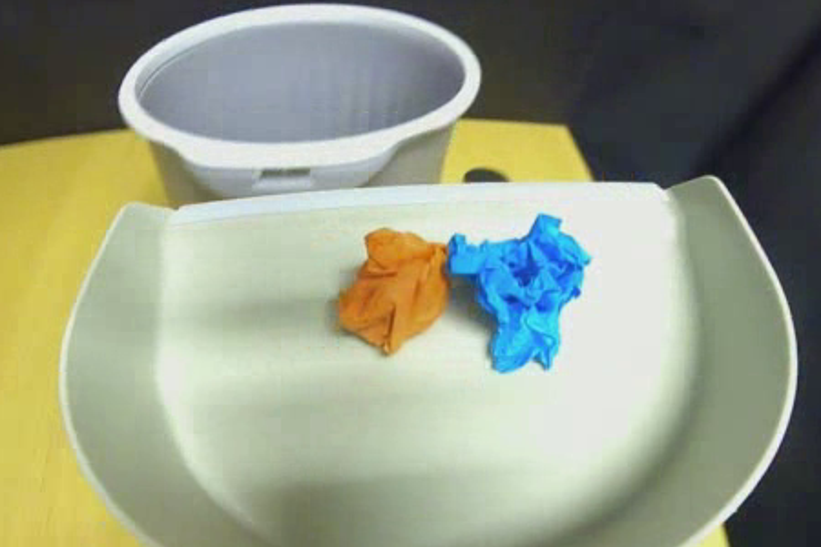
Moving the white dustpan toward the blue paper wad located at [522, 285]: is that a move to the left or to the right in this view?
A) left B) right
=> B
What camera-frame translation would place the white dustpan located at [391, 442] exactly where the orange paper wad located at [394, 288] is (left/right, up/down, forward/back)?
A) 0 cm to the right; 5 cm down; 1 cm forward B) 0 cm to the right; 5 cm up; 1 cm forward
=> B
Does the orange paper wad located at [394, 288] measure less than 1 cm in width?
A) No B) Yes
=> A
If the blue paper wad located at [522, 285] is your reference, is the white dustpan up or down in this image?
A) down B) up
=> A
